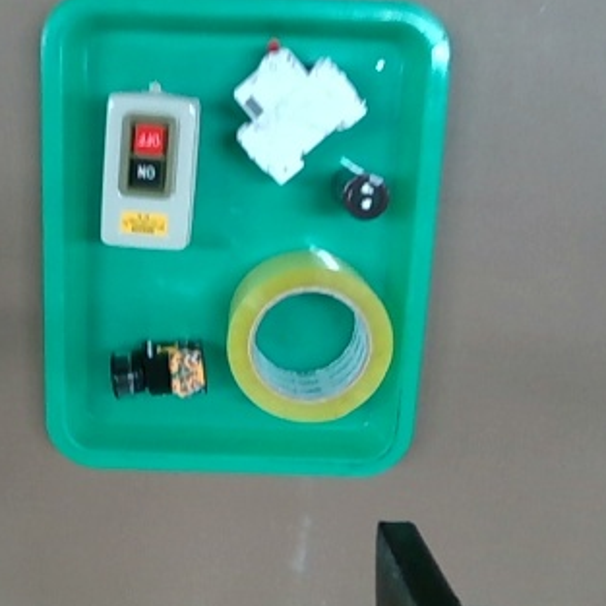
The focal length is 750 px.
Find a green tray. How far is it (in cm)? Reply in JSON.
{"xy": [111, 39], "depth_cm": 50.4}
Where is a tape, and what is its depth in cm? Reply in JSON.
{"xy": [322, 393], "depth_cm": 51.7}
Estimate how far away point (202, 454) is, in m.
0.55
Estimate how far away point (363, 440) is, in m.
0.56
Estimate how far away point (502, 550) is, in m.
0.59
